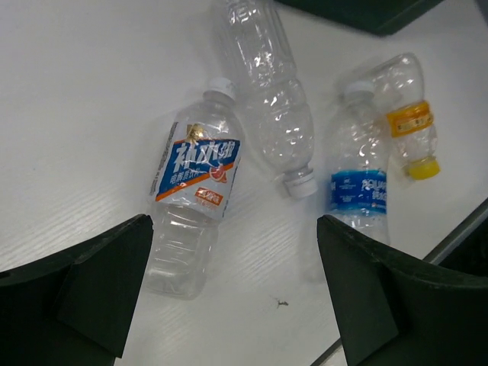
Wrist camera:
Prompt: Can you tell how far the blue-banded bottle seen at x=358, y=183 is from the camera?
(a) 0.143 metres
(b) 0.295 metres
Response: (b)

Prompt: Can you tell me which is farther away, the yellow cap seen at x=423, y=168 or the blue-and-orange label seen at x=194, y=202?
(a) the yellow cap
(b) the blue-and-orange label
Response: (a)

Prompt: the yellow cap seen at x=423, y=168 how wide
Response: 0.022 metres

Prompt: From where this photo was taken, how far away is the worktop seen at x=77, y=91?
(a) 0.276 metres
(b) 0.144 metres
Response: (a)

